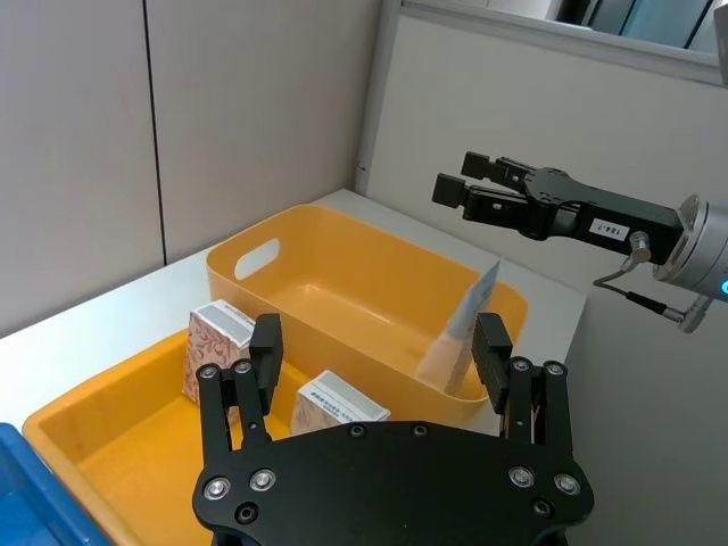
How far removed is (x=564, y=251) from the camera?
2.413ft

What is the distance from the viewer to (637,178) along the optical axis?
63.9 cm

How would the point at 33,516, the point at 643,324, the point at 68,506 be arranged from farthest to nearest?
the point at 643,324
the point at 33,516
the point at 68,506

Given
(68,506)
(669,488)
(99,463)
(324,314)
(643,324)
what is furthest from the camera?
(669,488)

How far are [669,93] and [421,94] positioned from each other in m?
0.367

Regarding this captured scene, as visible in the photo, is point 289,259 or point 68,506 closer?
point 68,506

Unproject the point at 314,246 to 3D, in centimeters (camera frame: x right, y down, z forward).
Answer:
(-6.5, -4.2, 59.2)

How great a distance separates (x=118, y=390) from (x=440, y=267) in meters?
0.347

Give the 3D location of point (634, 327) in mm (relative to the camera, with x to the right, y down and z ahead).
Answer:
(432, 79, 712)

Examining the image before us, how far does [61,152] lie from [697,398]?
2.990 feet

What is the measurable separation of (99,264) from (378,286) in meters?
0.333

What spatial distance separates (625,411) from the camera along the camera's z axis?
0.774 metres

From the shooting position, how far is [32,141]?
40.0cm

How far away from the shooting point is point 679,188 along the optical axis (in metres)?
0.615

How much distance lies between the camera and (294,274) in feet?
1.963

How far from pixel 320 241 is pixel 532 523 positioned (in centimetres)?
51.2

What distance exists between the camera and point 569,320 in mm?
659

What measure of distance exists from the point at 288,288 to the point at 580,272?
1.559 ft

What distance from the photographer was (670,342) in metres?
0.689

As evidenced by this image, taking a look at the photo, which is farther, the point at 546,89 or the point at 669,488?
the point at 669,488

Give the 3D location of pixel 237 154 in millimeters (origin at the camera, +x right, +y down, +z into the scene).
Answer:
(-178, -174, 628)

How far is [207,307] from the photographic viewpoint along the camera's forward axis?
15.43 inches

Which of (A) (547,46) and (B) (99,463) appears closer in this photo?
(B) (99,463)
